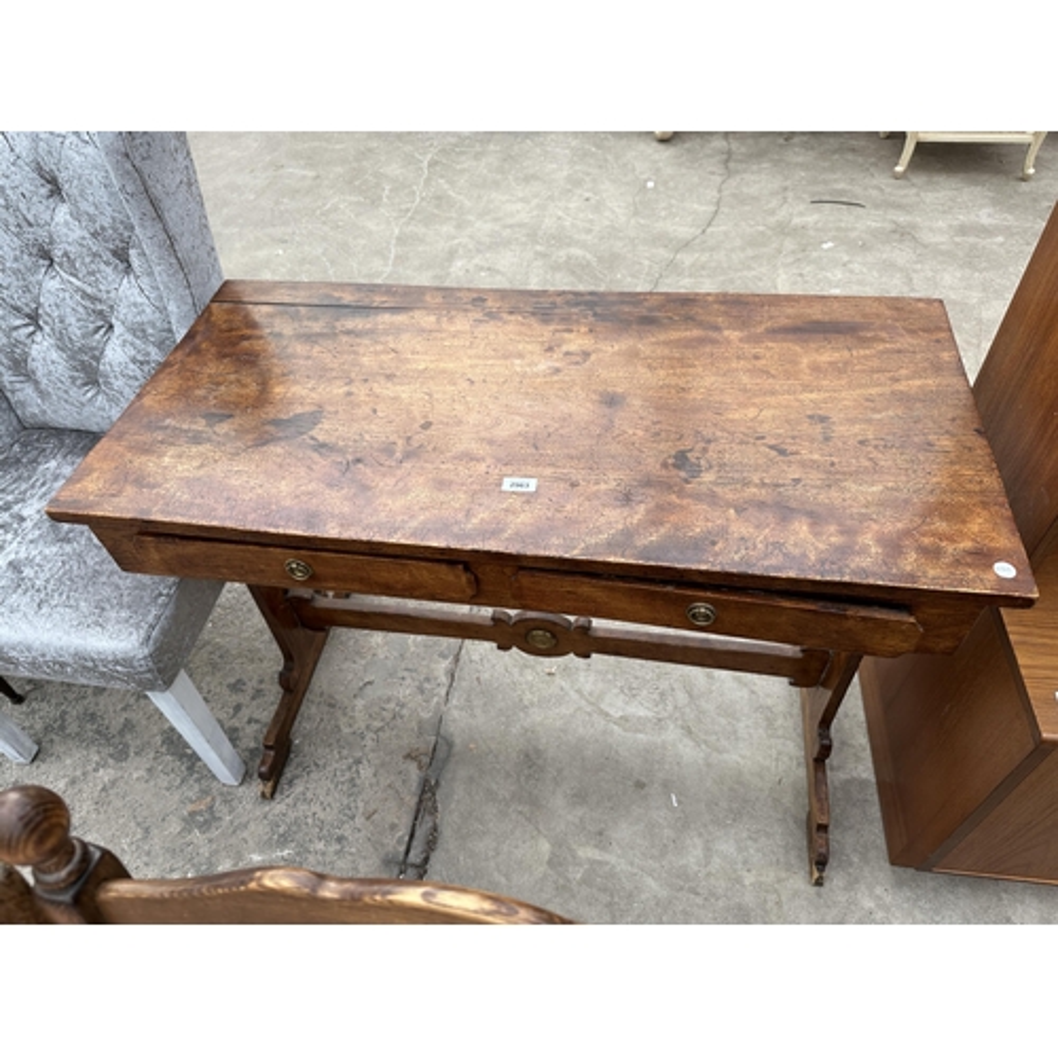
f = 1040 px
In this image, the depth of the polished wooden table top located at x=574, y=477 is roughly 48.1 in.
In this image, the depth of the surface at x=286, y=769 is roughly 67.5 in.
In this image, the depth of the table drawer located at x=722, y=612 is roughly 46.2 in.
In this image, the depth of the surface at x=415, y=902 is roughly 31.5 in.
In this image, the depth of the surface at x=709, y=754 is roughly 66.7 in.
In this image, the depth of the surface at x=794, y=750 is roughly 66.6 in.
